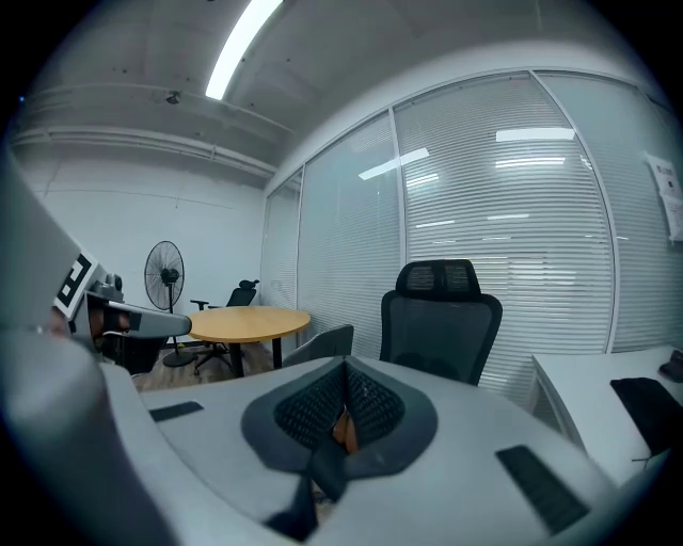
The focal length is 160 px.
How long would a straight line from the surface at [253, 303] to the surface at [396, 247] be?
=> 7.2 ft
What's the length of the vector from the surface at [340, 143] to the surface at [374, 307]?
=> 4.8 ft
What depth would a depth sensor at the camera report for the surface at [340, 370]?
=> 0.3 ft
Tell me if the surface at [396, 247] is nearer to the camera than 6 ft. True or false?
=> true
Need depth of the surface at [374, 307] from the camera.
=> 3.2 ft
What's the range from the camera to the surface at [213, 367]?
=> 4.4 ft
What is the true 3D distance from the surface at [213, 367] to the surface at [302, 175]?
=> 7.7 ft
The surface at [253, 303] or the surface at [340, 143], farther from camera?
=> the surface at [253, 303]
